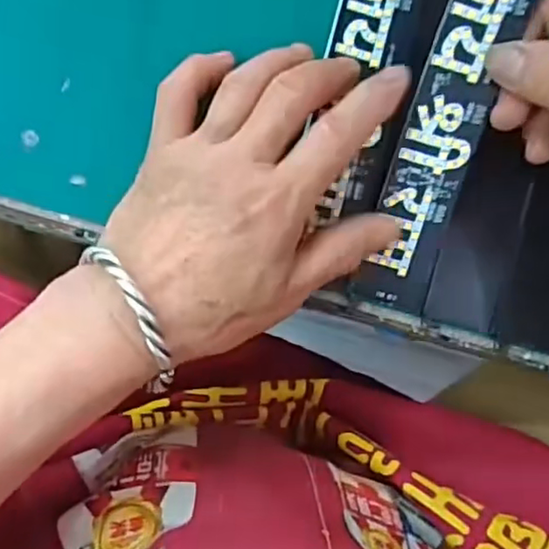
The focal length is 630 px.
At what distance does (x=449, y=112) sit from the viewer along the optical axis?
0.284 metres

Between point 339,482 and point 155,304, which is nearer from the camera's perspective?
point 155,304

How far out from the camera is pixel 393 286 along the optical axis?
30.5cm

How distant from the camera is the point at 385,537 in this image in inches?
11.79

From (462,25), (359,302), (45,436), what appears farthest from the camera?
(359,302)

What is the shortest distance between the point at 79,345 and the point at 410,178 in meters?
0.164

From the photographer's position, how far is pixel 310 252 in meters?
0.272

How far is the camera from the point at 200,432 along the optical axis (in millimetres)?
330

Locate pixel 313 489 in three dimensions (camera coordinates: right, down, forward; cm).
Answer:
(1.9, 10.5, 30.6)

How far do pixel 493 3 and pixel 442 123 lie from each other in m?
0.052

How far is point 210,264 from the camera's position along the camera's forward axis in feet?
0.815

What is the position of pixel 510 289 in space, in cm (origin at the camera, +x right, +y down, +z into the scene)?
(11.8, 0.8, 31.5)

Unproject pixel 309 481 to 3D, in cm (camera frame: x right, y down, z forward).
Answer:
(1.8, 10.3, 31.2)

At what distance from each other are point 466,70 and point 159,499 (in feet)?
0.789

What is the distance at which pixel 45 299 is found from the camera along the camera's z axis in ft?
0.834

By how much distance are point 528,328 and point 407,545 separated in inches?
4.85

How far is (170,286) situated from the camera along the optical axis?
9.77 inches

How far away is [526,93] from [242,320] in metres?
0.152

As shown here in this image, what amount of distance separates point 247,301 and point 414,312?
96 mm

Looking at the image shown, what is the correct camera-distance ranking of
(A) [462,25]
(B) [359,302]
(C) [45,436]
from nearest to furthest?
(C) [45,436] < (A) [462,25] < (B) [359,302]

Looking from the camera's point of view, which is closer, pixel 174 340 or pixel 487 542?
pixel 174 340

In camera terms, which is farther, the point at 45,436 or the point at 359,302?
the point at 359,302

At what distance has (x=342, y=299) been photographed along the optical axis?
30.5 cm
